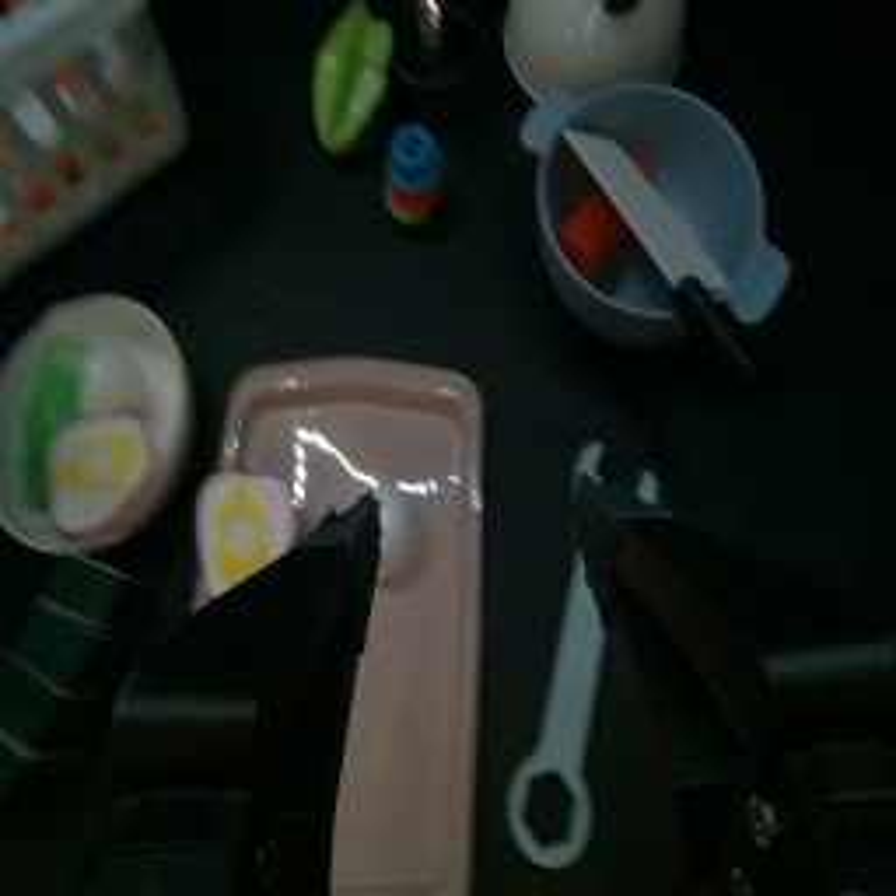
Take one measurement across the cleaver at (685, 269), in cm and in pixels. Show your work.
True size ≈ 15.3 cm
Edges: (600, 137), (754, 375)
Size in pixels = √((754 - 600)² + (375 - 137)²) = 283 px
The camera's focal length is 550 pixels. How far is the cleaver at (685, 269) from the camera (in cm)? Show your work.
Distance = focal length × true size / size in pixels = 550 × 15.3 / 283 = 29.7 cm
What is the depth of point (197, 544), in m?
0.336
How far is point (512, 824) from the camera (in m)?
0.277
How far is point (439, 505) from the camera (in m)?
0.326
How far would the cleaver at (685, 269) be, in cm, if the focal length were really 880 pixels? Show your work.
Distance = focal length × true size / size in pixels = 880 × 15.3 / 283 = 47.6 cm
